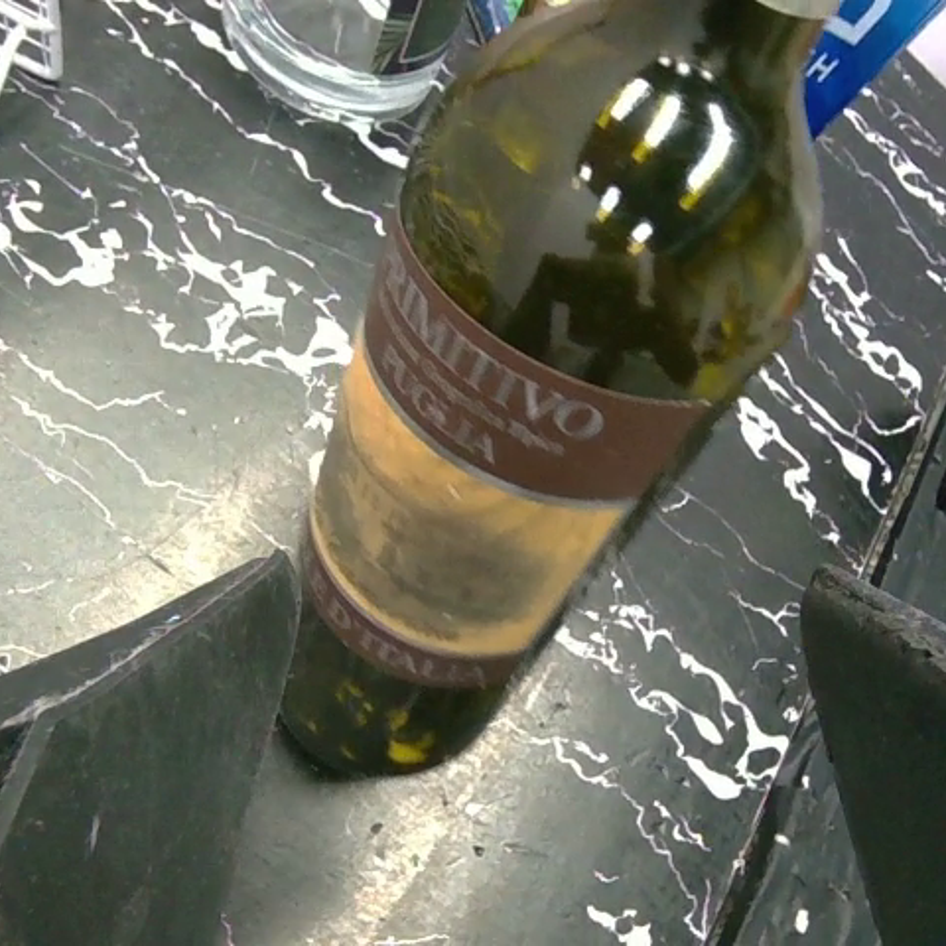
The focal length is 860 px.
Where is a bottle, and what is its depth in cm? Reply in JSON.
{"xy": [604, 231], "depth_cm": 13.4}
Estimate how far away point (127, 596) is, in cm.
26.0
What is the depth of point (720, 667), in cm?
34.5
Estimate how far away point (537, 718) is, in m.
0.303
